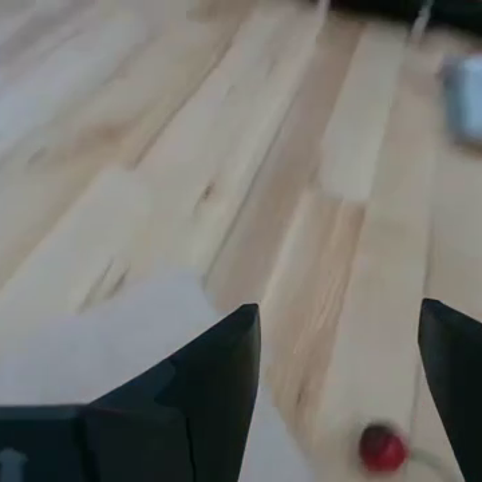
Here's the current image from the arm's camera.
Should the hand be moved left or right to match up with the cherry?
Right.
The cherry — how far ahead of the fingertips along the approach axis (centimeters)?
Around 4.7 cm.
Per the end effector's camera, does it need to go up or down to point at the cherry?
Down.
